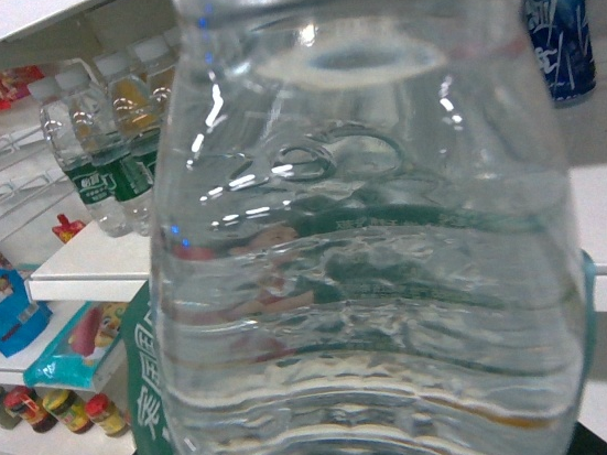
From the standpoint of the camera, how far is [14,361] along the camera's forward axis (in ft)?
2.919

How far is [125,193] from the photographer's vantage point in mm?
546

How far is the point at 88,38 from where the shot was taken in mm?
714

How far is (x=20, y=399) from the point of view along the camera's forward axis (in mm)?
1099

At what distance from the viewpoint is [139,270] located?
1.717ft

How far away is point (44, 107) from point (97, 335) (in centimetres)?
44.6

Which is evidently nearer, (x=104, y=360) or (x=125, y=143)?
(x=125, y=143)

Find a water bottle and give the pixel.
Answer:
(371, 259)

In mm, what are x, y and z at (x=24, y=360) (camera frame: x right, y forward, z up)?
(-563, 881, -270)

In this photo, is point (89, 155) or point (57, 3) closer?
point (57, 3)

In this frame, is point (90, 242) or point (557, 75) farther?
point (90, 242)

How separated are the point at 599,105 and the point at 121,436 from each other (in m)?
1.123

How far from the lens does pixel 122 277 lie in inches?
20.86

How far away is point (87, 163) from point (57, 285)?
0.171m

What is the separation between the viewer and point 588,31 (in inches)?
19.96

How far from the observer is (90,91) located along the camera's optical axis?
518mm

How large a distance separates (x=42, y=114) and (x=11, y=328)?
585 mm

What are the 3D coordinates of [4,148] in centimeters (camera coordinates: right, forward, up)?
(-64.6, 94.0, 17.2)
